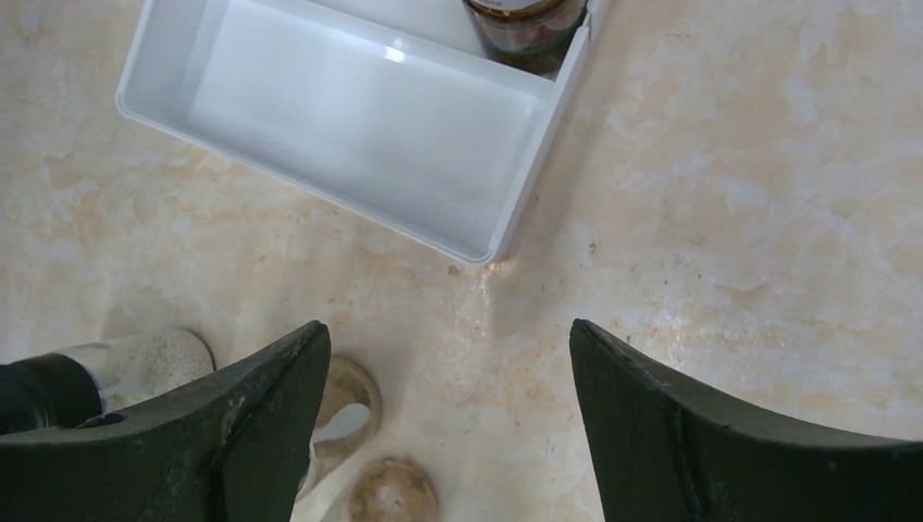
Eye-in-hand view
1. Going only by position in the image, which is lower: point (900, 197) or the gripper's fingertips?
The gripper's fingertips
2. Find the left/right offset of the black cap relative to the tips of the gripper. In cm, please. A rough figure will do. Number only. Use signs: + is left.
+20
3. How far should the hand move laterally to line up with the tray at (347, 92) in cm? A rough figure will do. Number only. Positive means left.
+7
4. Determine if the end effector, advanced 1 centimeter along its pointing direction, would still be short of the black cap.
Yes
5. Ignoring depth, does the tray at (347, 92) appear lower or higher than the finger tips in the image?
Higher
